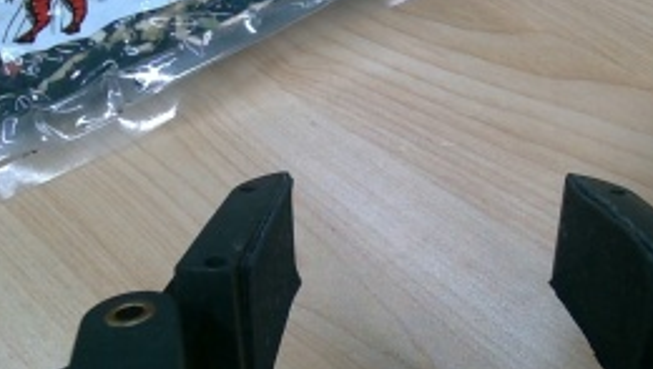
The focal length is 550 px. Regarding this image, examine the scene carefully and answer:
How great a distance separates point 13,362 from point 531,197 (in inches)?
6.07

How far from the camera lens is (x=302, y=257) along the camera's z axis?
0.16m

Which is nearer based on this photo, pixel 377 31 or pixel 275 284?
pixel 275 284

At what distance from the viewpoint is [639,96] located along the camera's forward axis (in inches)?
7.32

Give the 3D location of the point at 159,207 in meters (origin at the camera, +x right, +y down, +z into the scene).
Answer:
(-0.051, 0.007, 0.175)

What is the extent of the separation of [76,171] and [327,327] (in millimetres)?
99

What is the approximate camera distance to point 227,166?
18.1 centimetres

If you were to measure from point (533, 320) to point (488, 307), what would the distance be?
13 millimetres

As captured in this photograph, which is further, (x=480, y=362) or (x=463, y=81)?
(x=463, y=81)

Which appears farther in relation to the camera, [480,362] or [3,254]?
[3,254]

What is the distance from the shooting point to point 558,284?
4.08 inches

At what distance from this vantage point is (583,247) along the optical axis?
9.0 cm

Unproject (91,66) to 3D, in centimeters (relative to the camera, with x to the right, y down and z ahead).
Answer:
(-7.9, -4.0, 19.3)

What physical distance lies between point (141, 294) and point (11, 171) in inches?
5.44

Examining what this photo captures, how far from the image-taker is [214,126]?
191 millimetres

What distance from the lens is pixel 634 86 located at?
0.619 feet

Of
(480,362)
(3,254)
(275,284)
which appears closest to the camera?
(275,284)

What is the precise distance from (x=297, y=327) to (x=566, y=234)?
80 mm

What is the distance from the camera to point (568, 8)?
0.699 ft

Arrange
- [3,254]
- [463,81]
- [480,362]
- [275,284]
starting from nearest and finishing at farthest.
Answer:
[275,284] < [480,362] < [3,254] < [463,81]

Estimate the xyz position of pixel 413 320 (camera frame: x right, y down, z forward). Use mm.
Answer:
(24, 38, 149)

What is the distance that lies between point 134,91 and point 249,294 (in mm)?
138

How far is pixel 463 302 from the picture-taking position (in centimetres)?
15.0
